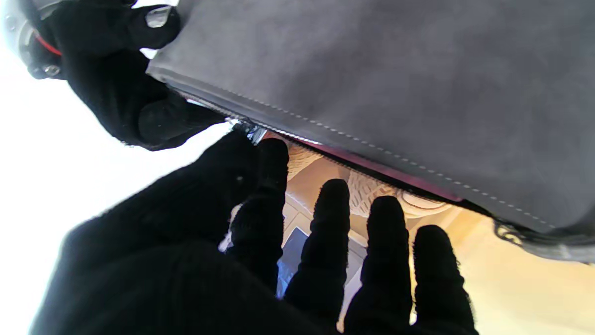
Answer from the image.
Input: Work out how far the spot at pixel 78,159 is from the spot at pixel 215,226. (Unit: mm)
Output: about 1028 mm
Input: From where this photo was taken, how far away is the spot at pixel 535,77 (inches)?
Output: about 4.1 in
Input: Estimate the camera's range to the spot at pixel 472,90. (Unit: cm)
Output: about 11.1 cm
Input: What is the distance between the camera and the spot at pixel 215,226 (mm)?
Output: about 69 mm
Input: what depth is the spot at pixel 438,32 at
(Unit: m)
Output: about 0.119 m
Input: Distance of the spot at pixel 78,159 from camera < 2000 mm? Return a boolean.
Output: true
